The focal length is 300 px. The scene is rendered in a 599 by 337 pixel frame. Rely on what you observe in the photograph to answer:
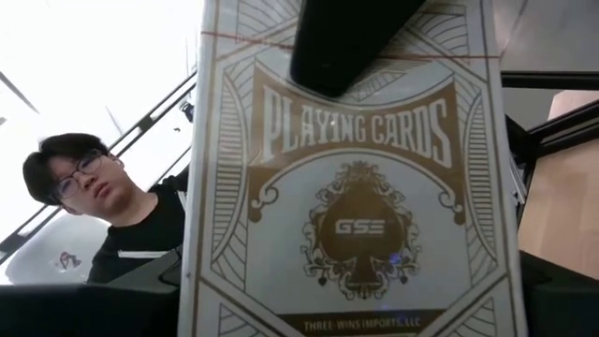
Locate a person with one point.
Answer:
[103, 206]

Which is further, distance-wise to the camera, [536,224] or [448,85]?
[536,224]

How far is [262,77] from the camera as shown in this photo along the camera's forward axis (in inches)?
2.29

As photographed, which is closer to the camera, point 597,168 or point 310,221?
point 310,221

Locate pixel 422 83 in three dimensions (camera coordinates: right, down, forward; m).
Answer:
(0.024, -0.018, 0.060)

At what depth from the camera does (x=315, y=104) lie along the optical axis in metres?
0.058

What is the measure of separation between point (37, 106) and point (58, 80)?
25.4 cm

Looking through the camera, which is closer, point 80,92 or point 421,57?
point 421,57

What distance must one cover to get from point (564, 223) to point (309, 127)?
1.791 feet

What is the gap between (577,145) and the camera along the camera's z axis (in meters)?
0.507

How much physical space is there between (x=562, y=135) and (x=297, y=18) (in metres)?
0.661

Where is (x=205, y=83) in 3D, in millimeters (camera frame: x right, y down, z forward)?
(-18, -17, 58)

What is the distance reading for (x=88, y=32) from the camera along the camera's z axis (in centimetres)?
233.9

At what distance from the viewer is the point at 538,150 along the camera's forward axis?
22.20 inches

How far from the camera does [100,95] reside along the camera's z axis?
2683 mm

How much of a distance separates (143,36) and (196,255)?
10.658ft

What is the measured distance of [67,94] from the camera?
8.048 ft

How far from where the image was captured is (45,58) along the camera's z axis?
2.214 meters
